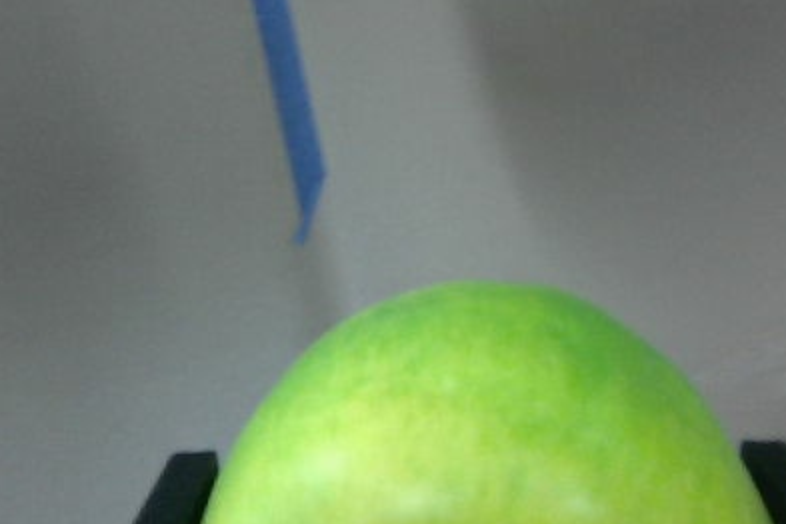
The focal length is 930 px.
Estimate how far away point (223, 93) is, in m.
0.26
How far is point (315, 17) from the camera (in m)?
0.26
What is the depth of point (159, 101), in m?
0.27
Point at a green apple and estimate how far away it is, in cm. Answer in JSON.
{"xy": [477, 451], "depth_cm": 12.9}
